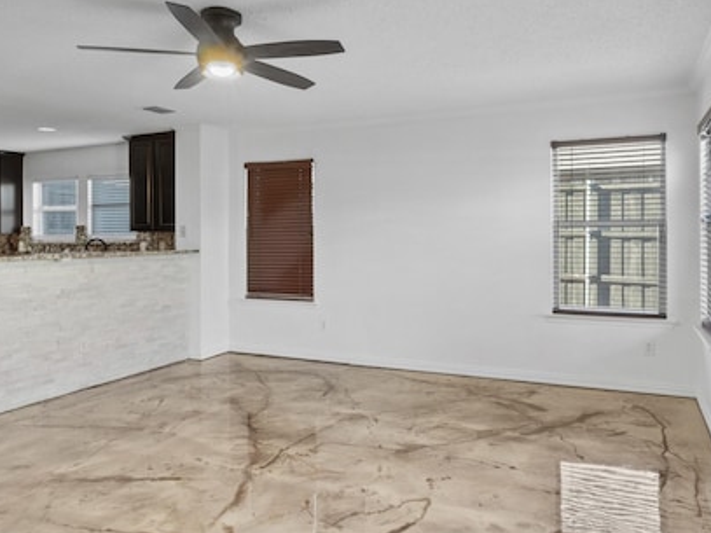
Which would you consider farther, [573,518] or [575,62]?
[575,62]

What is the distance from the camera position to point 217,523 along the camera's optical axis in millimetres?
2700

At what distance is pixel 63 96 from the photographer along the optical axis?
185 inches

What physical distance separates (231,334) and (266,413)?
87.8 inches

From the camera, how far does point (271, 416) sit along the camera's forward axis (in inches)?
167

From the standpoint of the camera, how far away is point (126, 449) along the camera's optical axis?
143 inches

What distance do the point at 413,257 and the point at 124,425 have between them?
9.21ft

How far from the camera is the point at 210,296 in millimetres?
6141

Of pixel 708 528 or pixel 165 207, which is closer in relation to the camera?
pixel 708 528

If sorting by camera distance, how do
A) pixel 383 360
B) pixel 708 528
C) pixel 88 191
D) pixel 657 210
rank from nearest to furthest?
pixel 708 528, pixel 657 210, pixel 383 360, pixel 88 191

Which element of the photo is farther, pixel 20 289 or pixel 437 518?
pixel 20 289

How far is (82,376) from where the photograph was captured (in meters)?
5.05

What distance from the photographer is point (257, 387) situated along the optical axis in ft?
16.5

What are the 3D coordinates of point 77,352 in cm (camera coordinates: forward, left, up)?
(501, 236, -72)

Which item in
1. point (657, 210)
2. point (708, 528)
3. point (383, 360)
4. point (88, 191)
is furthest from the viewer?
point (88, 191)

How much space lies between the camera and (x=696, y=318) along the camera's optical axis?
4390mm

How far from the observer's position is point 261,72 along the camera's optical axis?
315 cm

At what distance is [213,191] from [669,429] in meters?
4.70

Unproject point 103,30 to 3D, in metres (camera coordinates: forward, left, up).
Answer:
(3.12, 1.38, 1.30)

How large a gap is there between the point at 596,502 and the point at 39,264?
4368 mm

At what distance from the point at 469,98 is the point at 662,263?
6.81 feet

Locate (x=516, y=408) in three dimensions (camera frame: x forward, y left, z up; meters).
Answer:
(4.30, -1.22, -1.06)

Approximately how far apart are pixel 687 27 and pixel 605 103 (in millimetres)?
1600
